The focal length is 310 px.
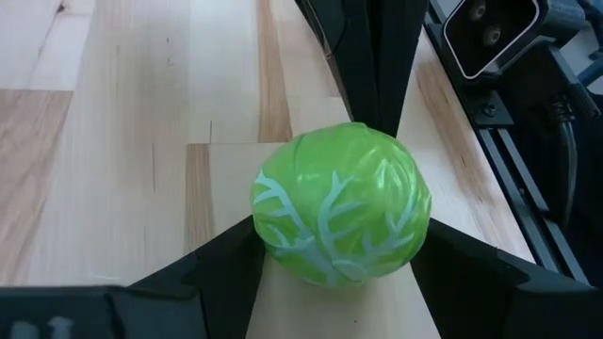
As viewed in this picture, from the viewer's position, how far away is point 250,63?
0.510 feet

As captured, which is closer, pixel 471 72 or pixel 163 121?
pixel 163 121

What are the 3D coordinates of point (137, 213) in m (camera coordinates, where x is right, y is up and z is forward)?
(-0.060, -0.015, 0.109)

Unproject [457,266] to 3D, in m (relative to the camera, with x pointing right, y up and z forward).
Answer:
(0.037, -0.023, 0.074)

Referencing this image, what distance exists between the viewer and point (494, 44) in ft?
0.486

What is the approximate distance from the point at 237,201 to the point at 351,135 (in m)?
0.057

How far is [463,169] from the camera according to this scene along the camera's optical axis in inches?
5.96

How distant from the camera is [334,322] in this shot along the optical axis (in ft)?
0.347

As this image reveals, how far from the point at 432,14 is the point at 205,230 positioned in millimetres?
201

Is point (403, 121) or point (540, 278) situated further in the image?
point (403, 121)

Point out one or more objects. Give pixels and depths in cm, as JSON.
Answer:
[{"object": "light-green toy cabbage", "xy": [341, 218], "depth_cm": 7.5}]

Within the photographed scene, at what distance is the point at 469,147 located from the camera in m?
0.159

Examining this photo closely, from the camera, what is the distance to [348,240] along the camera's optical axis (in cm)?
7.6

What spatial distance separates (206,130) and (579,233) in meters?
0.178

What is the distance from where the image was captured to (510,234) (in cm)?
13.8

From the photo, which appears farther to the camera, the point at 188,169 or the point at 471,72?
the point at 471,72

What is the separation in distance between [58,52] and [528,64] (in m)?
0.217

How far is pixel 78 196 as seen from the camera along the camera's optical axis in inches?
4.24
